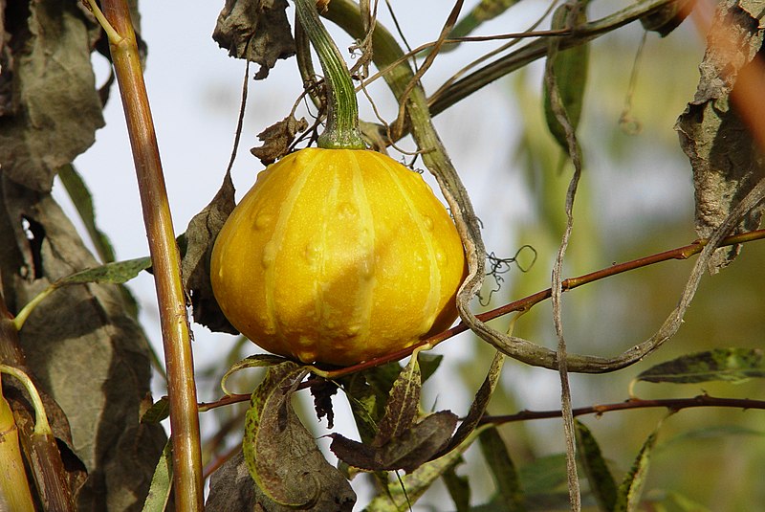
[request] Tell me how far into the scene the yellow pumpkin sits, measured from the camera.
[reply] ~38 cm
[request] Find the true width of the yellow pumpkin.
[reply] ~8 cm
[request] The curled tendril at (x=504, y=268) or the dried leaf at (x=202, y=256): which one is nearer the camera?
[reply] The dried leaf
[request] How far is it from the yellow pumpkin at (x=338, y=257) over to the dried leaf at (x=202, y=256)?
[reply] ~6 cm
